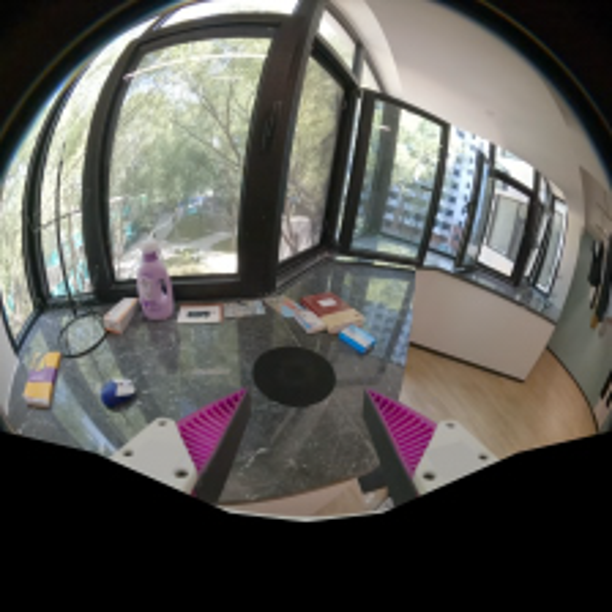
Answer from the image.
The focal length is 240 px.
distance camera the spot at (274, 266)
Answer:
about 91.6 cm
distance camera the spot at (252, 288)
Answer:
about 91.1 cm
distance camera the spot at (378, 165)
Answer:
about 122.6 cm
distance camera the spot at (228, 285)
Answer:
about 86.4 cm
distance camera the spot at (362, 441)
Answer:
about 45.6 cm
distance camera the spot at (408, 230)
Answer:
about 149.9 cm
